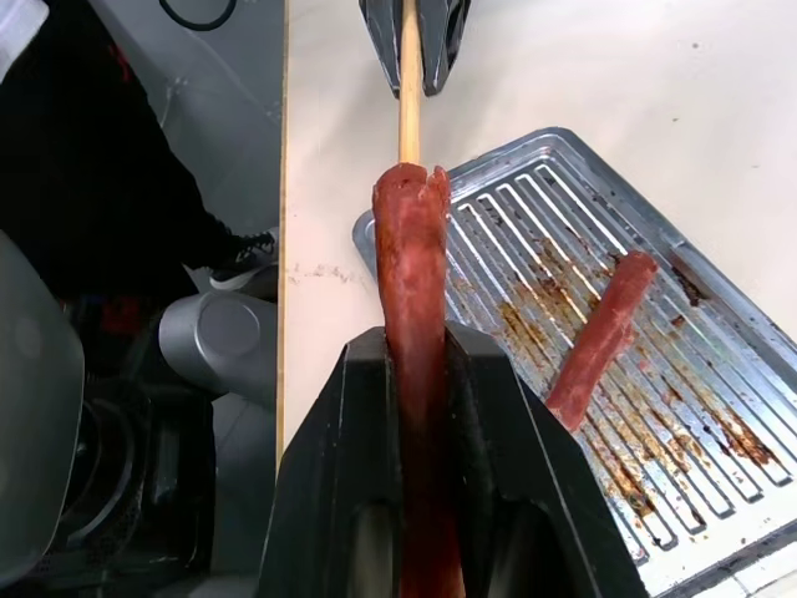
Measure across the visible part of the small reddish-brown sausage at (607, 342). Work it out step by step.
Real span ≈ 1.8 cm
Edge pixels: (582, 328), (622, 350)
Span in the image = √((622 - 582)² + (350 - 328)²) = 46 px
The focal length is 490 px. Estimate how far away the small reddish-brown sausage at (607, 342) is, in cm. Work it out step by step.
Depth = focal length × real span / span in the image = 490 × 1.8 / 46 = 19.2 cm
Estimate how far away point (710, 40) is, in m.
0.285
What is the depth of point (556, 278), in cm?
23.6
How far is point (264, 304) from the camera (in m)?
0.442
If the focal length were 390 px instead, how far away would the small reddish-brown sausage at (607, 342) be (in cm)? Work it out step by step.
Depth = focal length × real span / span in the image = 390 × 1.8 / 46 = 15.3 cm
